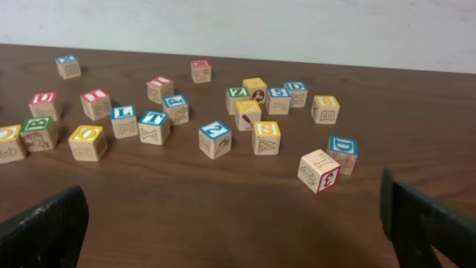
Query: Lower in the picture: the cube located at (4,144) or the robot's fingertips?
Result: The robot's fingertips are lower in the picture.
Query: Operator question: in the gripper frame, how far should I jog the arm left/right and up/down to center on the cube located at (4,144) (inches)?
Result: To line the gripper up with the cube located at (4,144) in its own frame, it should move 10.0 in to the left and 4.0 in down.
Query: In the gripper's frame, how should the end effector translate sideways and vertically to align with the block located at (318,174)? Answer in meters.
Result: To center the block located at (318,174) on the tool axis, the gripper moves 0.085 m to the right and 0.113 m down.
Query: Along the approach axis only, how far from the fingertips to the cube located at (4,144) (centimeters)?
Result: 20.0 cm ahead.
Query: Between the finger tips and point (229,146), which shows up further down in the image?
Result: In the image, the finger tips appear further down.
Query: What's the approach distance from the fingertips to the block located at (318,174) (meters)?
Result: 0.167 m forward.
